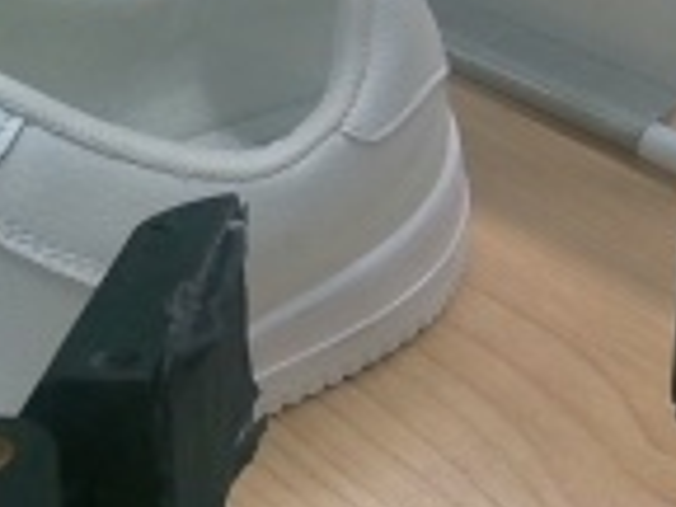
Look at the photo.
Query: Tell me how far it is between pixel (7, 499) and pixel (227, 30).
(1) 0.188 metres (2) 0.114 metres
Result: 1
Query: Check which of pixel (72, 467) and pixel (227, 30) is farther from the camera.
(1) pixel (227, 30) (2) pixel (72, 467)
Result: 1
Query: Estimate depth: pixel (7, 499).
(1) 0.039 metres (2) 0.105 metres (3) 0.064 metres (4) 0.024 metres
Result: 3
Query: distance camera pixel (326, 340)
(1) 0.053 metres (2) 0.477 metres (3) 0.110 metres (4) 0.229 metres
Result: 4
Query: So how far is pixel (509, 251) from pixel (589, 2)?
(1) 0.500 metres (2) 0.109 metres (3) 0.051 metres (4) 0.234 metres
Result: 2
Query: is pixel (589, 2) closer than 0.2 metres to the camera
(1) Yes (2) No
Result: 2
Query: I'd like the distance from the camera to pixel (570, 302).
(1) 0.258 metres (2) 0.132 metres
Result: 1
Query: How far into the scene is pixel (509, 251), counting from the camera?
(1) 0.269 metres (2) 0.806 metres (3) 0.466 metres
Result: 1
